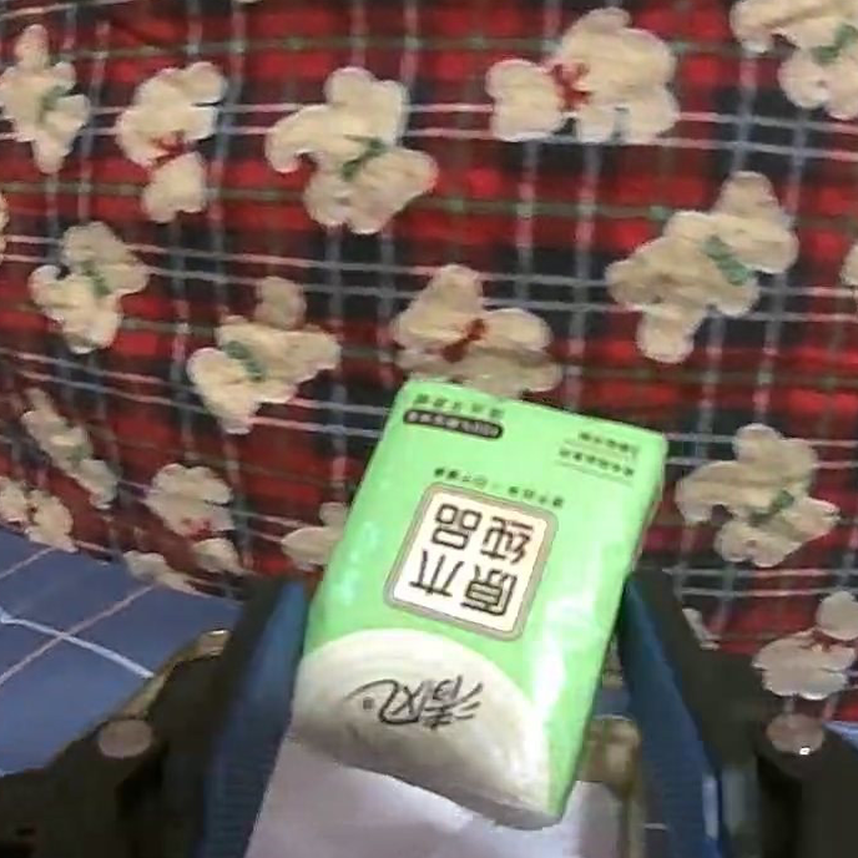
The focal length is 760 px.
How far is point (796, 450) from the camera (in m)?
0.320
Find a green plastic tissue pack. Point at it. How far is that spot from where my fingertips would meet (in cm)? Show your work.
Where the fingertips would meet: at (460, 594), depth ≈ 13.1 cm
Green plastic tissue pack: at (465, 604), depth ≈ 11.2 cm
Forward = object depth - fingertip depth = 11.2 - 13.1 = -1.9 cm
Right of the fingertips ≈ 0.1 cm
Down from the fingertips ≈ -0.3 cm
Total distance = √(forward² + right² + down²) = √((-1.9)² + 0.1² + (-0.3)²) = 1.9 cm
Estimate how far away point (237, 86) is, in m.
0.324
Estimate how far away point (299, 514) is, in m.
0.381
